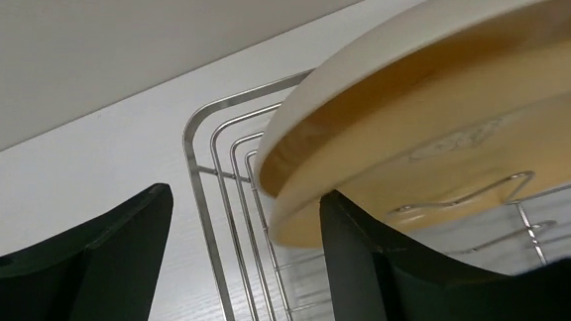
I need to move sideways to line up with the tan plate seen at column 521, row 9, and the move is 7.8 cm to the right.
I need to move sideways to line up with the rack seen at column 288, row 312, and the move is 2.9 cm to the right.
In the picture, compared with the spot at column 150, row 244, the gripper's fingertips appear higher.
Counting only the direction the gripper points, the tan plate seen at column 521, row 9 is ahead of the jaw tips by 1.5 cm.
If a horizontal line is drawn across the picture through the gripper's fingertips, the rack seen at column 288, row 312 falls below it.
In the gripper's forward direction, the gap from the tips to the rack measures 1.1 cm.
